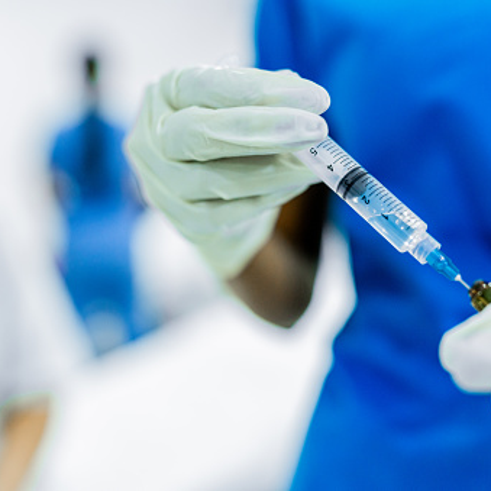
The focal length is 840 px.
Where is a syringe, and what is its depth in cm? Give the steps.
Position in the image: (377, 206)
Edges: (310, 147), (468, 287)
Size in pixels = √((468 - 310)² + (287 - 147)²) = 211 px
Real size ≈ 9.0 cm
Distance from the camera = focal length · real size / size in pixels = 840 · 9.0 / 211 = 35.8 cm
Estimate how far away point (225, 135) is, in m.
0.348
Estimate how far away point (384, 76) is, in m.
0.383
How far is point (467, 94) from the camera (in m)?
0.368
